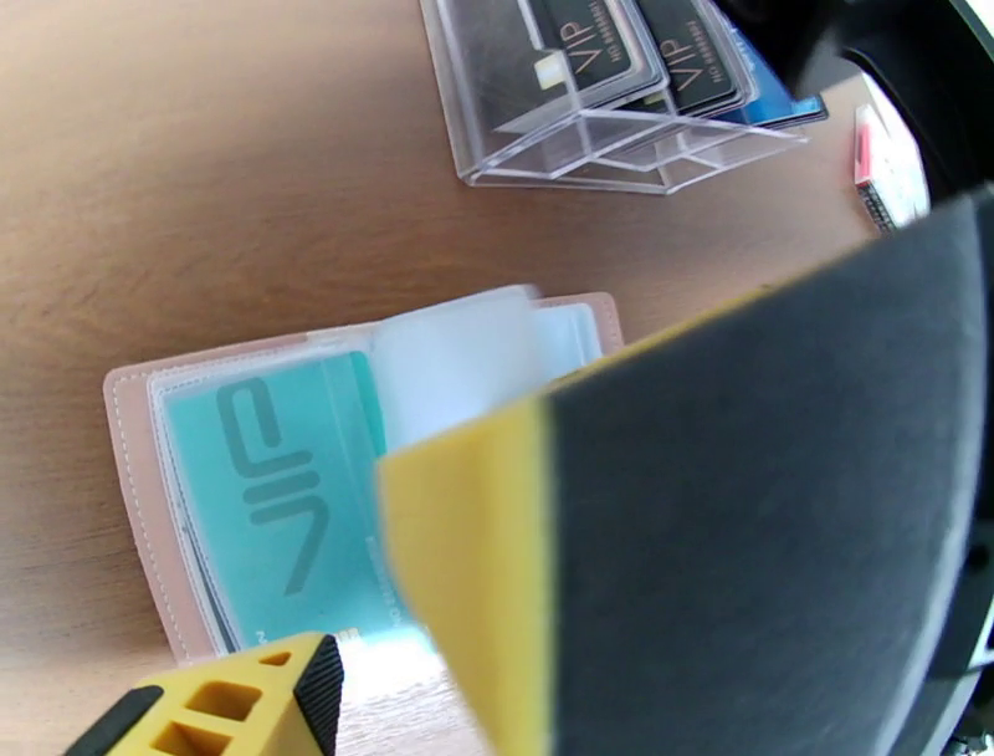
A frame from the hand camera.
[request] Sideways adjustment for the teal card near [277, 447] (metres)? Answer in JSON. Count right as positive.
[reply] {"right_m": -0.055}
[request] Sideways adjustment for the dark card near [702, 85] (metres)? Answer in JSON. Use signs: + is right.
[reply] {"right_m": 0.067}
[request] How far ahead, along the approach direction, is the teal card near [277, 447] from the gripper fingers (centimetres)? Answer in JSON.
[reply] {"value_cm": 5.2}
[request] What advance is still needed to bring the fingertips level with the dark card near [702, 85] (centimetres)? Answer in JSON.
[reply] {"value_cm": 9.8}
